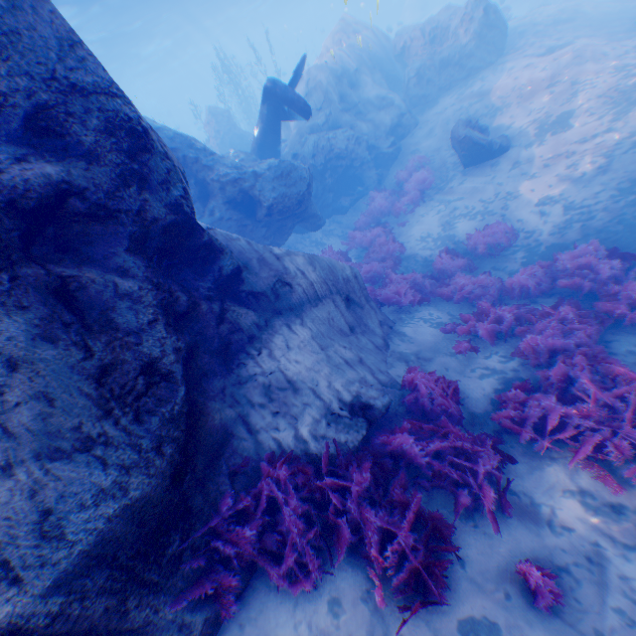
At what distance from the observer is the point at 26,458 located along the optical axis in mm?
2430

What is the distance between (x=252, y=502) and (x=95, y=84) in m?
5.07

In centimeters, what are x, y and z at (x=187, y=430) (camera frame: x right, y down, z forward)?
(-140, 121, 340)

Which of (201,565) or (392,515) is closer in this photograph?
(201,565)

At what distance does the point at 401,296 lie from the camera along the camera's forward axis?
8.87 metres

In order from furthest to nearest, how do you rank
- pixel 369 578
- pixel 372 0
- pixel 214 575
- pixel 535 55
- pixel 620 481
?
pixel 372 0 → pixel 535 55 → pixel 620 481 → pixel 369 578 → pixel 214 575

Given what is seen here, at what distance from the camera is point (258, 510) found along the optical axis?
12.2 ft

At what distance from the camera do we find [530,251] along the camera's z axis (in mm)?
9102

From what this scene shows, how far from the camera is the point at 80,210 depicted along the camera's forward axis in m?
3.50

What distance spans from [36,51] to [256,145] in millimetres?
12441

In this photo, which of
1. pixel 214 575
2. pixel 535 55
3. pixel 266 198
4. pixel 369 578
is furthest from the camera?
pixel 535 55

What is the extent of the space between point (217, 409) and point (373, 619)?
2.84 meters

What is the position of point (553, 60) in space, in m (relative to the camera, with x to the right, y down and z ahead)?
(8.99, -9.86, 12.16)

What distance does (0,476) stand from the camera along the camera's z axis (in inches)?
93.1

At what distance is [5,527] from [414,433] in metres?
4.51

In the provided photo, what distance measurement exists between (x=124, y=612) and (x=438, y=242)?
1161 centimetres

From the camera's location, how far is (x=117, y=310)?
3576 millimetres

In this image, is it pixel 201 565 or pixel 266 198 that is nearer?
pixel 201 565

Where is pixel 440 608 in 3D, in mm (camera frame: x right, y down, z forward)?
(1272, 3014, 3297)

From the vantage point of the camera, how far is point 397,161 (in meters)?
15.8

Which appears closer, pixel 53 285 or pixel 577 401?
pixel 53 285

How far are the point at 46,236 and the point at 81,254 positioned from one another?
13.8 inches

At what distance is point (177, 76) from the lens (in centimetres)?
6141
